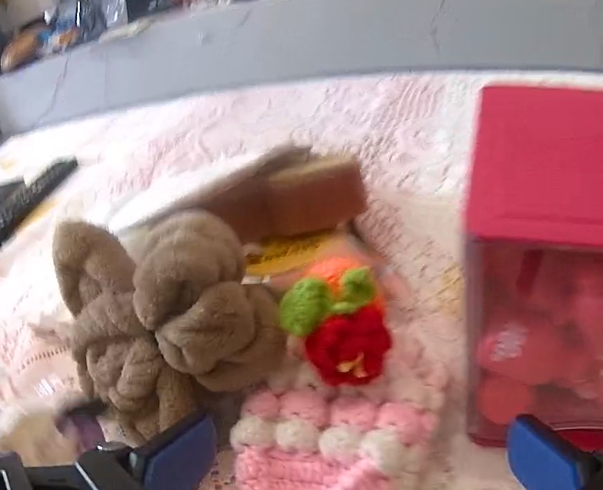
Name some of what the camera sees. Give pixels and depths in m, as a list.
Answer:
- brown block (302,190): 0.268 m
- brown plush (171,322): 0.199 m

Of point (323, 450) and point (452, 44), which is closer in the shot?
point (323, 450)

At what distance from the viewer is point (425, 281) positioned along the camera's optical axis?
0.275 meters

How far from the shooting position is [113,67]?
1.888 m

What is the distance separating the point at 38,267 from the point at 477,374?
0.352m

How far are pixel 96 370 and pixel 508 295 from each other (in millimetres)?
186

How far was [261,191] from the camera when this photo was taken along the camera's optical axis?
0.266 m

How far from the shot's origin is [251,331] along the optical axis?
0.642 feet

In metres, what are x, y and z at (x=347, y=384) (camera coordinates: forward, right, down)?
(0.190, 0.017, 0.052)

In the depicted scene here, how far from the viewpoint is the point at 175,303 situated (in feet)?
0.650

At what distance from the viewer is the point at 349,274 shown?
0.184 m

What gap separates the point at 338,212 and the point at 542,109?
12.2 cm

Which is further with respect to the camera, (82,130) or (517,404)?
(82,130)

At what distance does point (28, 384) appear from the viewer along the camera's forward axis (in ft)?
0.924

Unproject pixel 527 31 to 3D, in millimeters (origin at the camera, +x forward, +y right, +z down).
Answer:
(1434, 684, -691)

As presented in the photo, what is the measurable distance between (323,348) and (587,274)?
9.2cm

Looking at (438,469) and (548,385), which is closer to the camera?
(548,385)

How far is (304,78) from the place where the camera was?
176.0cm
